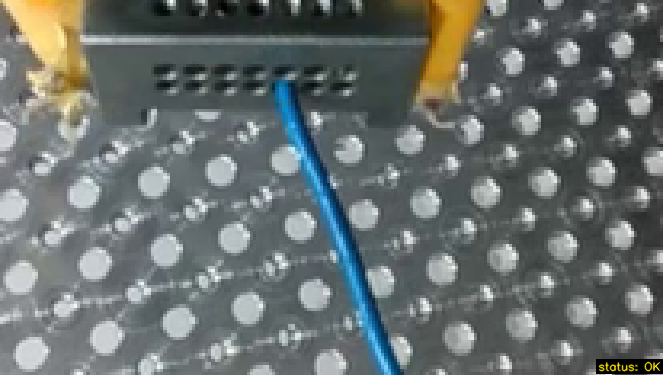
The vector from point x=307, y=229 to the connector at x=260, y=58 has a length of 0.161 meters.
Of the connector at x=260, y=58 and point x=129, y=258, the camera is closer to the connector at x=260, y=58.
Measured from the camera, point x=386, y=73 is 0.124 meters away.
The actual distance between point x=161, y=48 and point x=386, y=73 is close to 0.030 meters.
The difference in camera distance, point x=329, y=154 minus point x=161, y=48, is 0.168 meters.
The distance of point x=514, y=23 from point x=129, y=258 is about 0.146 meters.
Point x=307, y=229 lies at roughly 0.279 meters from the camera.
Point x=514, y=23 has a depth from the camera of 0.310 meters.
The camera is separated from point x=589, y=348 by 0.294 meters.
